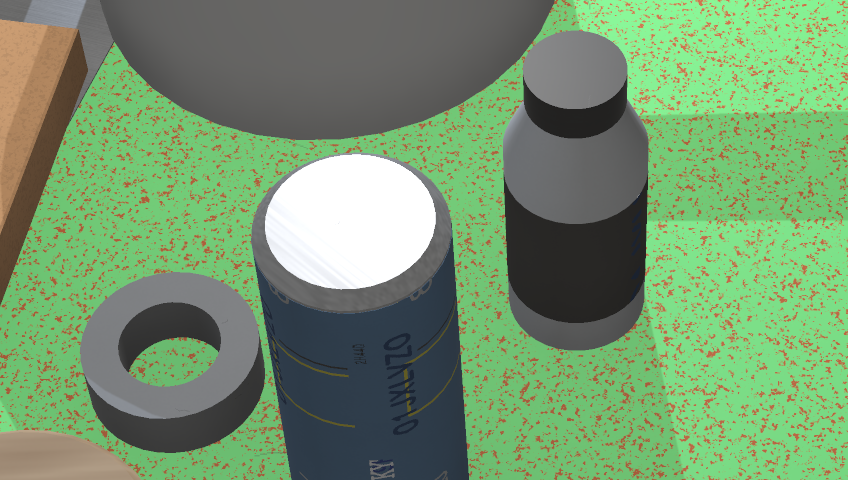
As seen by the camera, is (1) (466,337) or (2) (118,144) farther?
(2) (118,144)

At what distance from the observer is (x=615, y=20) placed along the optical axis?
2.937 ft

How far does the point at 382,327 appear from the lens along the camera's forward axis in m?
0.671

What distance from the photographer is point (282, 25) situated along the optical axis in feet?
2.693

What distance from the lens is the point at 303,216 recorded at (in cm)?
67.8

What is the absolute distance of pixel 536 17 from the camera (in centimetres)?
88.3

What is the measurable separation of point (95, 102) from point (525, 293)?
0.179m

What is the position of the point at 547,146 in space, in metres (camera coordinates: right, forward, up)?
(0.036, 0.744, 0.027)

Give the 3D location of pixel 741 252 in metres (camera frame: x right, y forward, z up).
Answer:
(0.102, 0.831, -0.004)

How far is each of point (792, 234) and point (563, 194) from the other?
0.380 ft

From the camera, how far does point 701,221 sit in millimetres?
839

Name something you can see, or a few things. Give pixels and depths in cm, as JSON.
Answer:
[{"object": "can", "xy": [362, 320], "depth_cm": 66.7}]

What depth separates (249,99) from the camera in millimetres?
855

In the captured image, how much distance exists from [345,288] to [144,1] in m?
0.214

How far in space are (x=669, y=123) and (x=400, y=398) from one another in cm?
20.6

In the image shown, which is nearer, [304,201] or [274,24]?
[304,201]

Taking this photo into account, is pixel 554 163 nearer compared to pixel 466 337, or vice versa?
pixel 554 163

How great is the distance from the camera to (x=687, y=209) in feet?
2.765
